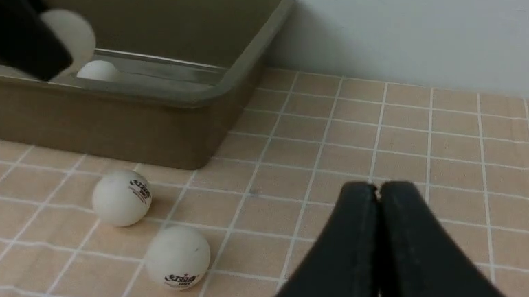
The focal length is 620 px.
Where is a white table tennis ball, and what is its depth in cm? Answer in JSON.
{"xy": [178, 252], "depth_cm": 39.5}
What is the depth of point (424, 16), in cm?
62.9
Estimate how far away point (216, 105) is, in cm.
48.7
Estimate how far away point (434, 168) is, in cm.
54.4
